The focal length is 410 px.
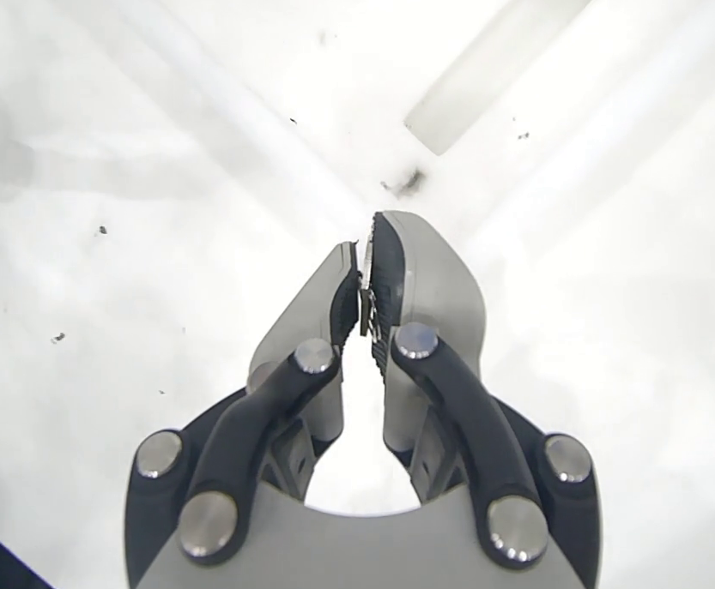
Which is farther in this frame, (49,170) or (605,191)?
(49,170)

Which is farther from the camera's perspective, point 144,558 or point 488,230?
point 488,230

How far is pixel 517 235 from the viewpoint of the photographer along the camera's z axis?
168mm

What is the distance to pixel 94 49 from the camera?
0.209 m

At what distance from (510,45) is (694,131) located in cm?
10.5

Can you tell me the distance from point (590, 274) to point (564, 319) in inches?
1.07

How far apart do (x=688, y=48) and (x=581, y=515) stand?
17.3cm

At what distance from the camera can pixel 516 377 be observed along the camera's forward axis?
22.7 cm

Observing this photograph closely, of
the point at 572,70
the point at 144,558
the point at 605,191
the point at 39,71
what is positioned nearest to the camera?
the point at 144,558

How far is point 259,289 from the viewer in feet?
0.775

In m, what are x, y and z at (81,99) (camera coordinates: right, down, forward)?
(-0.157, -0.109, 0.220)

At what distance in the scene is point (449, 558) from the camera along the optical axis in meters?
0.059

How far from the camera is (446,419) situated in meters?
0.076

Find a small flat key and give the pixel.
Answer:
(366, 312)

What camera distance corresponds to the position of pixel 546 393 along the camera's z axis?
8.93 inches

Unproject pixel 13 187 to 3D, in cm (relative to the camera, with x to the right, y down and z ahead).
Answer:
(-21.2, -6.5, 24.5)

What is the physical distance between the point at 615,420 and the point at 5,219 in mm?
383

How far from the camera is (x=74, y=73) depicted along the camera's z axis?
216 mm
